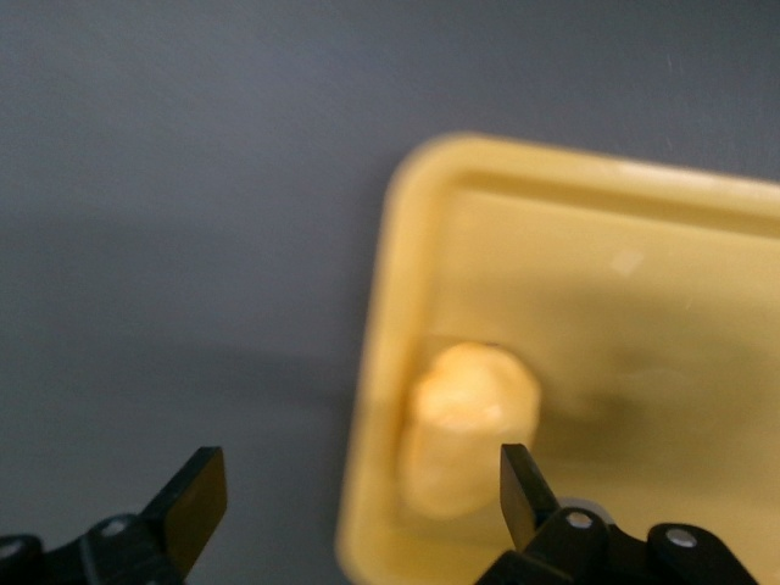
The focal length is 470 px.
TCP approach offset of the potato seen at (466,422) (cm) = 6.1
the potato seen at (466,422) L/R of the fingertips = right
